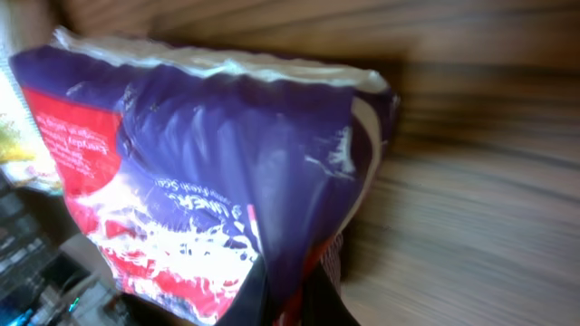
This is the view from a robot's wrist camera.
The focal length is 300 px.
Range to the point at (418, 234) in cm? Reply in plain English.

Somewhere near 11.1 centimeters.

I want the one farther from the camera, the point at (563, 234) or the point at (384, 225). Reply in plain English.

The point at (384, 225) is further.

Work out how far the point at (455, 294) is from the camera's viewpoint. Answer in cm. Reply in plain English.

Depth: 11.4 centimeters.

